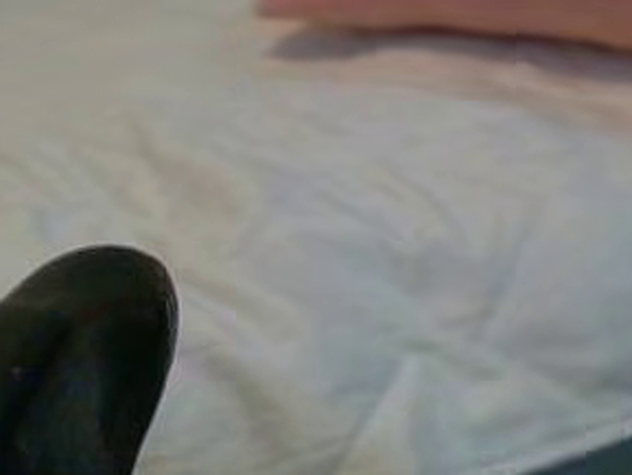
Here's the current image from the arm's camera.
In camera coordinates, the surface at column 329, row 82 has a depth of 580 mm.
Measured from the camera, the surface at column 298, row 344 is 404 mm away.
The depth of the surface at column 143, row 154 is 535 mm.
